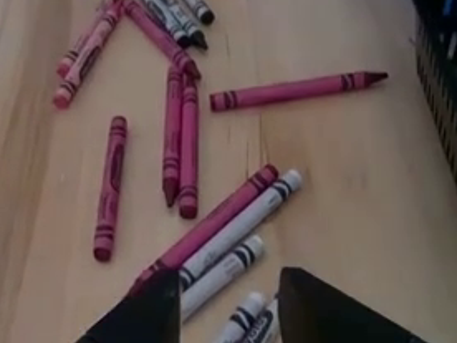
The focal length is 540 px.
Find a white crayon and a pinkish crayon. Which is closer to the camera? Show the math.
White crayon: at (257, 340), depth ≈ 20.2 cm
Pinkish crayon: at (283, 91), depth ≈ 27.7 cm
Comparison: 20.2 < 27.7
Closer to the camera: white crayon
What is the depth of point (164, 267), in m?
0.226
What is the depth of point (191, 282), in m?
0.221
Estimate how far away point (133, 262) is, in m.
0.236
